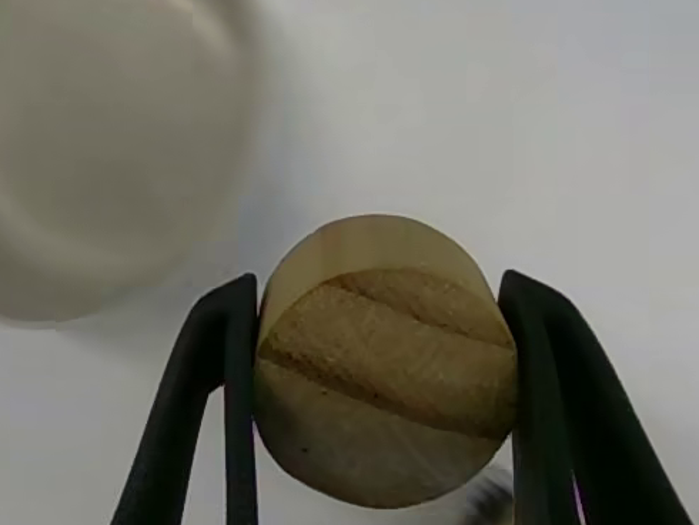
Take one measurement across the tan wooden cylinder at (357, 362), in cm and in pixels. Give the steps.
True size ≈ 3.2 cm
Opposite edges: (256, 362), (515, 362)
Size in the image = 515 - 256 = 259 px
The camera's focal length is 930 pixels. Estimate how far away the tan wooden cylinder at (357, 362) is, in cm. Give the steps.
Distance from the camera = focal length · true size / size in the image = 930 · 3.2 / 259 = 11.5 cm
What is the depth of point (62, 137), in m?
0.278
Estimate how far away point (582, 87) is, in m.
0.265
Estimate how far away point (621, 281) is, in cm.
26.9
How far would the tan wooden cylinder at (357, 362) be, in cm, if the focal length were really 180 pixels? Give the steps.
Distance from the camera = focal length · true size / size in the image = 180 · 3.2 / 259 = 2.2 cm
